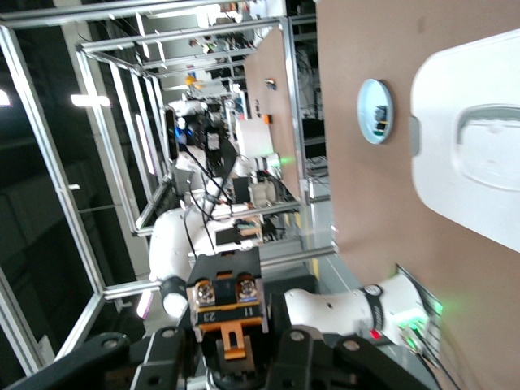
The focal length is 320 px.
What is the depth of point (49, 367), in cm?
9.8
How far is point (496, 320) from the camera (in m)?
0.61
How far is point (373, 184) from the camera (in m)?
1.04
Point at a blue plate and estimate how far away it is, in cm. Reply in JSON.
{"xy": [374, 97], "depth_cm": 90.0}
